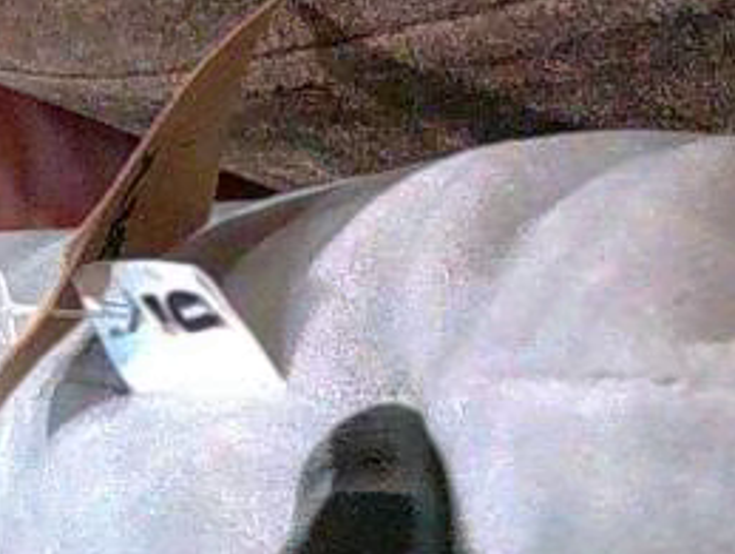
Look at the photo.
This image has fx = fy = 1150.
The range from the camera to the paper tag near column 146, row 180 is 15.1 centimetres.
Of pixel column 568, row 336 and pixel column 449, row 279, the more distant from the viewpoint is pixel column 449, row 279.
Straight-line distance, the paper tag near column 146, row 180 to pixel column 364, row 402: 5.7 centimetres.
